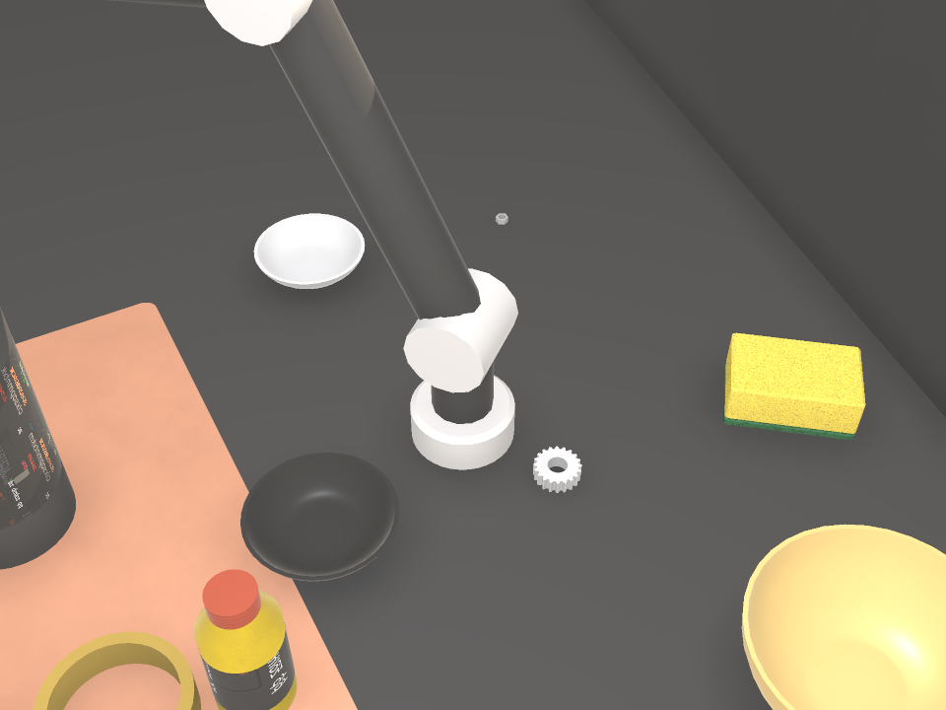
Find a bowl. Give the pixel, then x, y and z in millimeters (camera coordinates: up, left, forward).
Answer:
(319, 516), at (-110, 105, 779)

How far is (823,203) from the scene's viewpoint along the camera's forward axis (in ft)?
3.068

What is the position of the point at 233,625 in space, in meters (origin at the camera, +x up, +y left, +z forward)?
(-0.146, 0.129, 0.615)

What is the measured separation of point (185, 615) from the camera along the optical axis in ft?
2.391

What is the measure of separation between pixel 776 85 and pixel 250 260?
46.8 cm

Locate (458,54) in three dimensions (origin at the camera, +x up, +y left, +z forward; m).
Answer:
(0.319, 0.015, 1.214)

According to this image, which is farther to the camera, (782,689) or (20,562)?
(20,562)

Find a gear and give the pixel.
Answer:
(553, 477)

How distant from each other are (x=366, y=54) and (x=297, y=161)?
199mm

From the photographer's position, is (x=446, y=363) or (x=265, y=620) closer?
(x=265, y=620)

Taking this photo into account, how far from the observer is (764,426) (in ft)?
2.746

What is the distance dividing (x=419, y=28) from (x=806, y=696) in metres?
0.841

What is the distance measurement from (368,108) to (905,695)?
1.548 feet

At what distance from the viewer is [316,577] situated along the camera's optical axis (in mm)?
720

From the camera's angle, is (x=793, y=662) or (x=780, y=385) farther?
(x=780, y=385)

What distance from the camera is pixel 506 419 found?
2.634 ft

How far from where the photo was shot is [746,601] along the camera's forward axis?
66.6 centimetres

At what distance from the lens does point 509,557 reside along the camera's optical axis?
2.495 feet

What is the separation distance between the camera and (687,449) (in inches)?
32.56
